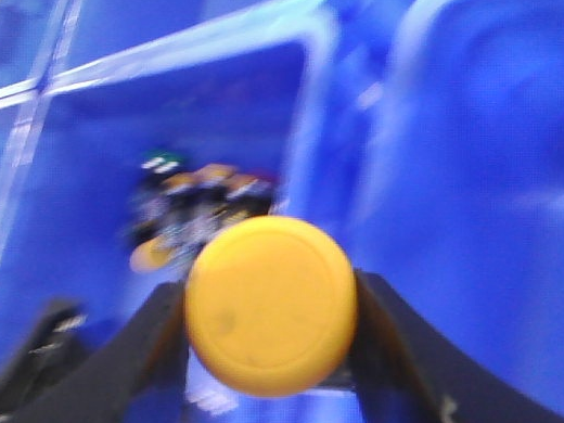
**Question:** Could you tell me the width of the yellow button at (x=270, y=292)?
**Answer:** Roughly 1.2in.

